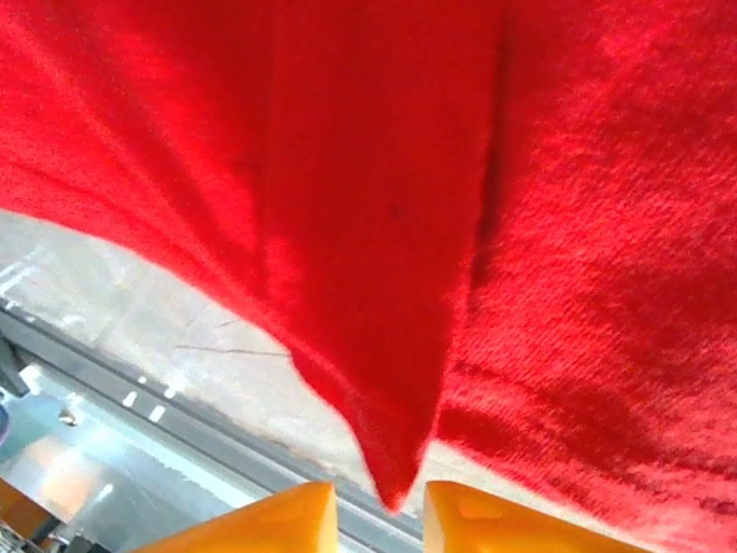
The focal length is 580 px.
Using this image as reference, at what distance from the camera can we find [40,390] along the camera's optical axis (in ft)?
0.915

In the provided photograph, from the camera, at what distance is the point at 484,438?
93mm

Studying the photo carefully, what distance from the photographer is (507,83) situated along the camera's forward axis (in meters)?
0.061

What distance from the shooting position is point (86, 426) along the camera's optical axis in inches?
11.12

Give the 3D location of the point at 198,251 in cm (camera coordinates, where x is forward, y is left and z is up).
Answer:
(10.7, 3.1, 0.5)

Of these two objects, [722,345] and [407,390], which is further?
[407,390]

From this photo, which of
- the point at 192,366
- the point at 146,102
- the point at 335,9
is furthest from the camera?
the point at 192,366

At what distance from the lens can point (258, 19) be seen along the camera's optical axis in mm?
73

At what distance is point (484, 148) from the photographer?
66mm

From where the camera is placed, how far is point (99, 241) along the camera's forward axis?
0.138 meters

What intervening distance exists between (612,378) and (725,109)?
39 mm

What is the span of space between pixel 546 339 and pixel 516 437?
0.80 inches

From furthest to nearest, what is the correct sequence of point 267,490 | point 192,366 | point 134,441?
point 134,441, point 267,490, point 192,366

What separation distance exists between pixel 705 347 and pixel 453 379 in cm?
3.6

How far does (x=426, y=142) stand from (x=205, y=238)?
0.157 ft

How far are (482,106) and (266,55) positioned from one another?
0.030m

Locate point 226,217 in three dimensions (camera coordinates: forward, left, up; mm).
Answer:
(96, 23, 10)

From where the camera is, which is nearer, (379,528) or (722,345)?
(722,345)

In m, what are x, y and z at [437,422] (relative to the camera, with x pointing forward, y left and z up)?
(0.097, -0.012, -0.025)

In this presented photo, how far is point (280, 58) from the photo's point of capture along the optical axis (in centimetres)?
7.3

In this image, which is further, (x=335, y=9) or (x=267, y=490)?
(x=267, y=490)

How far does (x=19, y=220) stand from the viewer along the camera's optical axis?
0.154 metres

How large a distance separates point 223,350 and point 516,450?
0.078m
